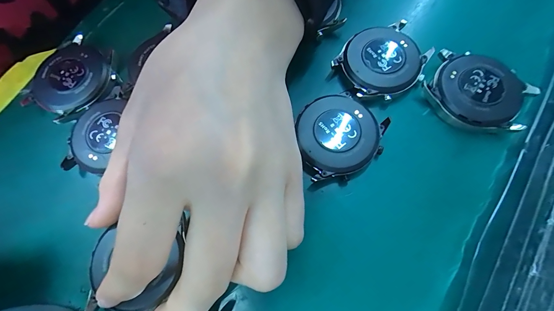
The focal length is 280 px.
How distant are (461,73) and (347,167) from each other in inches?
3.36

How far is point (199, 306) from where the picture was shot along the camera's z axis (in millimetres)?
100

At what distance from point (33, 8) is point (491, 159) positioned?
337 millimetres

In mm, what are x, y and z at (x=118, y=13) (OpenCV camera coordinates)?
(-110, -99, 194)

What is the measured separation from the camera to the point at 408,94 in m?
0.17

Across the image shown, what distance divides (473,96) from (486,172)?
43 millimetres

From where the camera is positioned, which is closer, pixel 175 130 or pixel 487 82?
pixel 175 130

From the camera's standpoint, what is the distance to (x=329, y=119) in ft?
0.49

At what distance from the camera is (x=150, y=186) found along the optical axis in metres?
0.09

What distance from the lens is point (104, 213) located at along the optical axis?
0.423 ft

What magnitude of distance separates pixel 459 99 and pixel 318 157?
8.3 cm

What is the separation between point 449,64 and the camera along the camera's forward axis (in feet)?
0.53

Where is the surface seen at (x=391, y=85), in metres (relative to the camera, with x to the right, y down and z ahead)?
(0.064, -0.039, 0.155)

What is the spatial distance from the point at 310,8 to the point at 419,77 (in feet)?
0.24

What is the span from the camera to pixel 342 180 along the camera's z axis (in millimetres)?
145

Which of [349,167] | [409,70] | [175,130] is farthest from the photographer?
[409,70]

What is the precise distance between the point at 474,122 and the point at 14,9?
31.6 cm

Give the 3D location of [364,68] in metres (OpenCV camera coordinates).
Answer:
(0.050, -0.049, 0.158)

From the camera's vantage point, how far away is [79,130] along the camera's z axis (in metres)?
0.15

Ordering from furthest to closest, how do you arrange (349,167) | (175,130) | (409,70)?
(409,70) → (349,167) → (175,130)

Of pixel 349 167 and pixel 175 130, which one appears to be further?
pixel 349 167

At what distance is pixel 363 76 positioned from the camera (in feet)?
0.51
